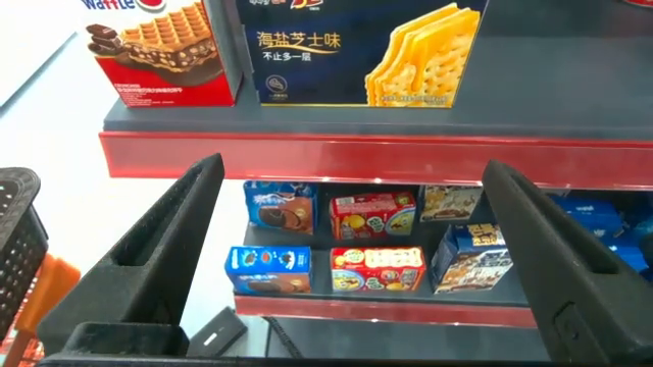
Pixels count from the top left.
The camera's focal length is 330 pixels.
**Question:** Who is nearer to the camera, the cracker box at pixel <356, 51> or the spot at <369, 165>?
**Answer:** the cracker box at pixel <356, 51>

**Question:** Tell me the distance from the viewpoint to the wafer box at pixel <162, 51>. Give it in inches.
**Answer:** 9.6 inches

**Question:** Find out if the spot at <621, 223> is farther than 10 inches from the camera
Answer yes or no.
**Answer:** yes

